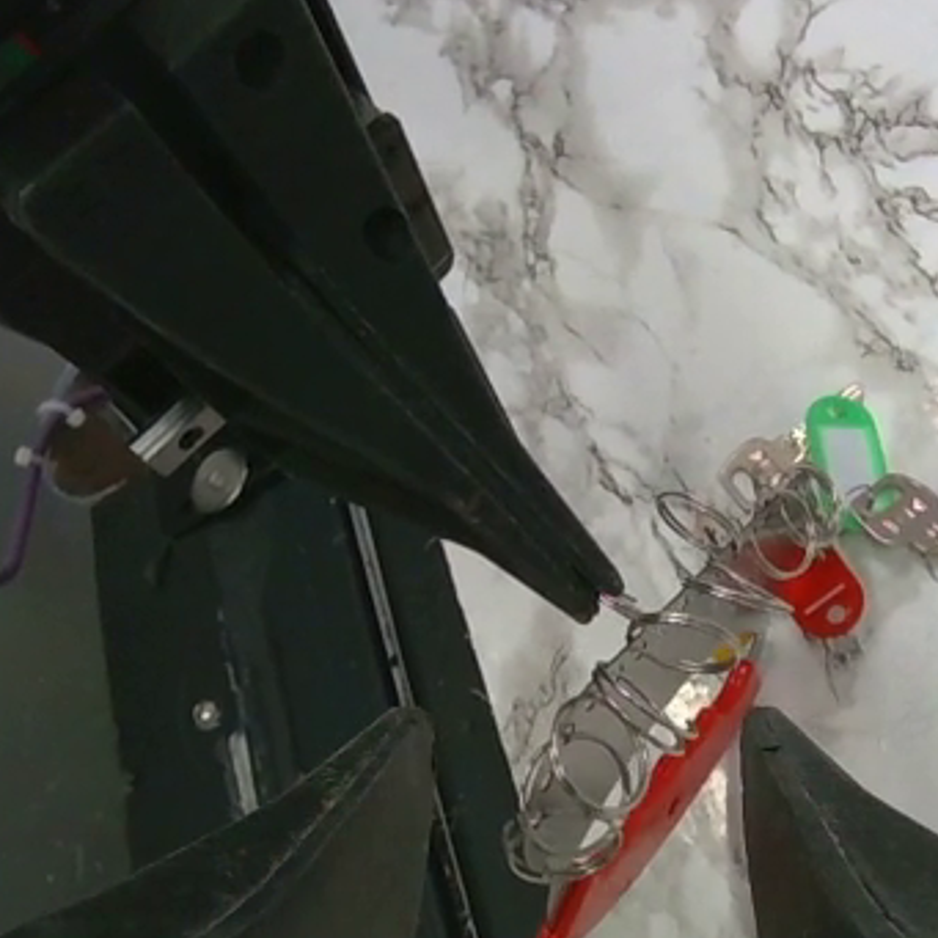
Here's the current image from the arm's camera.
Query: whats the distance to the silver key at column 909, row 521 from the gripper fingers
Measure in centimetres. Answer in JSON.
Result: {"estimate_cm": 19.8}
